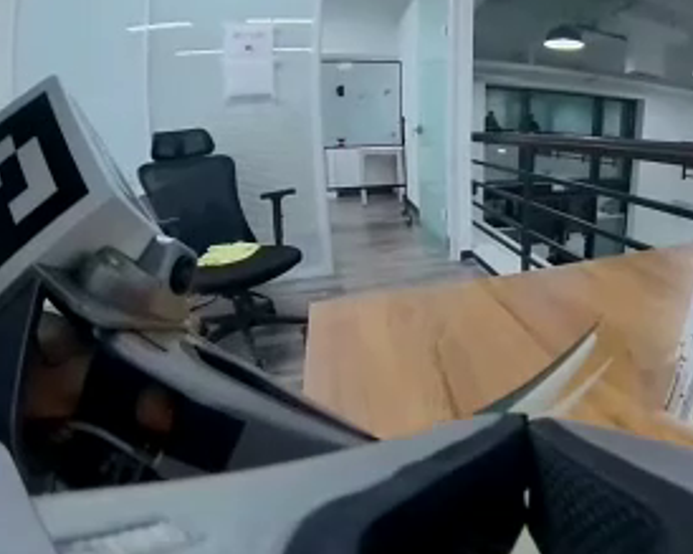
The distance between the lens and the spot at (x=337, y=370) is 0.44 meters.
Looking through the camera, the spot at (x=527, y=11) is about 3.83 meters away.
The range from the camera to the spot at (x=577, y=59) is 4.06 meters.
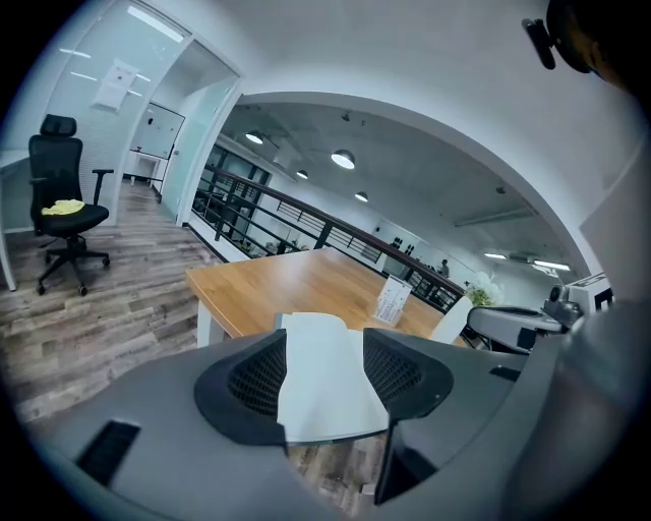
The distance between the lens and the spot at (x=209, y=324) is 0.27 meters.
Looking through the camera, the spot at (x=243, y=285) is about 0.30 meters away.
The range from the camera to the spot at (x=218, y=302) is 0.23 meters.
